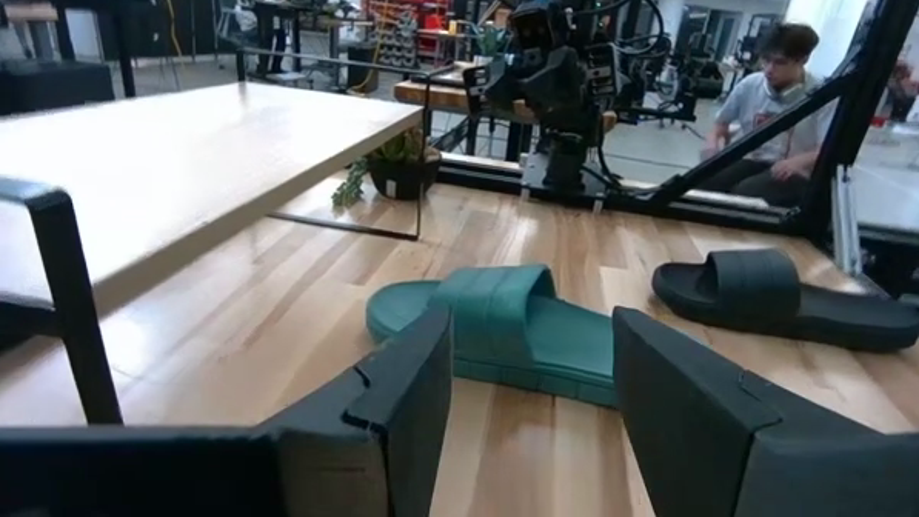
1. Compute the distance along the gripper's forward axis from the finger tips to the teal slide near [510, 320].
approx. 21.7 centimetres
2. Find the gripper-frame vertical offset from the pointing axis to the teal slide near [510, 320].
down 11.6 centimetres
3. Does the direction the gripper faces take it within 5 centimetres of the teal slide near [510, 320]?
no
